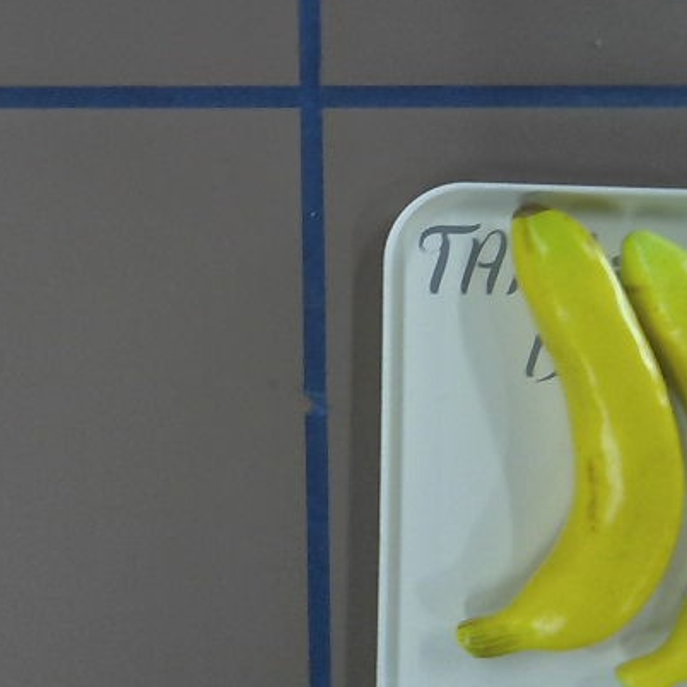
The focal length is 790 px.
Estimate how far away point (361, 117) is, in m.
0.349
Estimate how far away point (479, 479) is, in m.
0.349
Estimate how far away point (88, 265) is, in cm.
34.8
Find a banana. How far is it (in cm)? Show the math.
Pixel: (602, 571)
Edge pixels: (560, 648), (610, 266)
Size in the image = sqrt((610 - 560)^2 + (648 - 266)^2) = 385 px
Real size: about 15.9 cm
Distance = focal length * real size / size in the image = 790 * 15.9 / 385 = 32.6 cm
